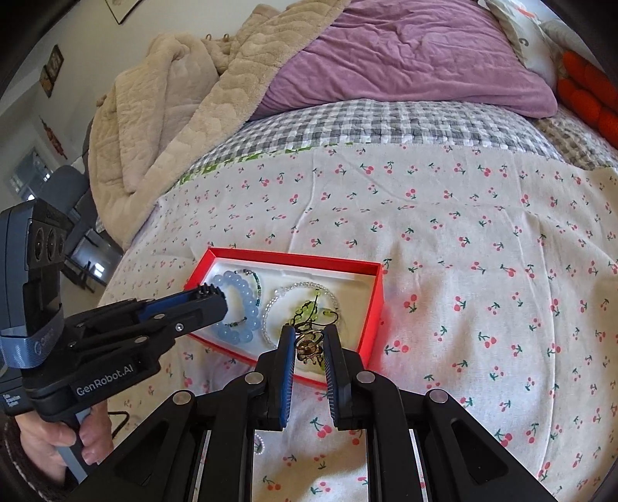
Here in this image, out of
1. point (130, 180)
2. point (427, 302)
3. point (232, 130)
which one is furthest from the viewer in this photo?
point (130, 180)

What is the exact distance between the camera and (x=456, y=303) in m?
0.174

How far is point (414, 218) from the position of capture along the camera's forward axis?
22.1 cm

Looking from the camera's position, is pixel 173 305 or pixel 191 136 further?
pixel 191 136

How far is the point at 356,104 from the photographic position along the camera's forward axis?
0.379 m

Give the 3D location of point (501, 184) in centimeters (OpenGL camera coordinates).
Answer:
(23.7, 10.9, -20.9)

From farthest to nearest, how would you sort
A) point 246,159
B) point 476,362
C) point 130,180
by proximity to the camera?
point 130,180 → point 246,159 → point 476,362

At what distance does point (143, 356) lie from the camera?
0.272 ft

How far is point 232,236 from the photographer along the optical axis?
0.304m

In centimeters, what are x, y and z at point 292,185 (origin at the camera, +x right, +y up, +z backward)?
(-2.4, 12.5, -32.8)

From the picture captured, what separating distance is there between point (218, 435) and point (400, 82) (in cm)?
58.5

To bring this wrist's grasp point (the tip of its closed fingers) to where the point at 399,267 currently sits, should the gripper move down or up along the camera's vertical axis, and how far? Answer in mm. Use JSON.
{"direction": "up", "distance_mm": 41}

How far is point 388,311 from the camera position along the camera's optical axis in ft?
0.650

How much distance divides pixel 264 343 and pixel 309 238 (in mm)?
130

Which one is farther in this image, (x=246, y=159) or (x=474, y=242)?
(x=246, y=159)

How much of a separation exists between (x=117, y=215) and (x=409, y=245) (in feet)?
2.595

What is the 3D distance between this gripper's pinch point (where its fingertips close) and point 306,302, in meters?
0.059

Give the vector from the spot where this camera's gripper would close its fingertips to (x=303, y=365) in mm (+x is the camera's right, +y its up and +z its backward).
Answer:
(-5, -27, -24)

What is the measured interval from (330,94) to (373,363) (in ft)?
1.733

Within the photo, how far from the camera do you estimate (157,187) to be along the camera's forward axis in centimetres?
47.6

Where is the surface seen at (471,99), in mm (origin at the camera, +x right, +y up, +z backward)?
(341, 364, -312)

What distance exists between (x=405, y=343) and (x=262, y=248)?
0.626 feet

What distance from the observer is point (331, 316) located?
6.94 inches

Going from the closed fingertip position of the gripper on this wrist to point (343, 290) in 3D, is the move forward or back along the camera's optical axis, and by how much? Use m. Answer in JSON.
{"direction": "forward", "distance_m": 0.054}

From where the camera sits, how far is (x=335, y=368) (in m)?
0.081

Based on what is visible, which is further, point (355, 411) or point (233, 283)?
point (233, 283)

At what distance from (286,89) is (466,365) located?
60.9cm
